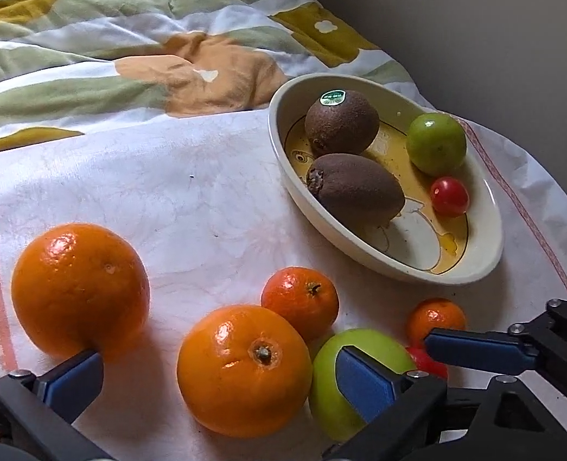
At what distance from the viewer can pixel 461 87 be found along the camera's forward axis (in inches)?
36.00

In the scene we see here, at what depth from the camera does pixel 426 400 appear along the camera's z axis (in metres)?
0.086

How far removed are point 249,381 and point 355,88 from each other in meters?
0.276

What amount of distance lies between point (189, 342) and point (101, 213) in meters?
0.103

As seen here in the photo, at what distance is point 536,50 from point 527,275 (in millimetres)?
684

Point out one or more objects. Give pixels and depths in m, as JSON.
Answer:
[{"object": "mid-sized orange", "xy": [243, 371], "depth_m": 0.147}, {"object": "bigger orange", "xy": [81, 289], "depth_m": 0.137}, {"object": "rumpled flowered quilt", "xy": [37, 48], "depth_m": 0.531}]

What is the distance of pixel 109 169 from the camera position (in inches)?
9.21

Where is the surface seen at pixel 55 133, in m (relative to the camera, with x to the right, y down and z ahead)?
(-0.291, -0.132, 0.455)

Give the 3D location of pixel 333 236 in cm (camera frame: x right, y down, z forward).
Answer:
(2.8, 0.3, 23.0)

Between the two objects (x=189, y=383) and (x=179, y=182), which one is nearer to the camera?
(x=189, y=383)

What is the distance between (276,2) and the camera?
2.895 feet

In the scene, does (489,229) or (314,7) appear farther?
(314,7)

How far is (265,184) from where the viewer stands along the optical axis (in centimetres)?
26.8

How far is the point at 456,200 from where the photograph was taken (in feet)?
0.966

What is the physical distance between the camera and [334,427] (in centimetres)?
16.1

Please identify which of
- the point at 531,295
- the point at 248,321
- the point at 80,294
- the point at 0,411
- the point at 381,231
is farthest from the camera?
the point at 531,295

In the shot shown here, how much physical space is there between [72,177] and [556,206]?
46.8 cm

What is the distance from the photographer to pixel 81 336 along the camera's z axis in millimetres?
136
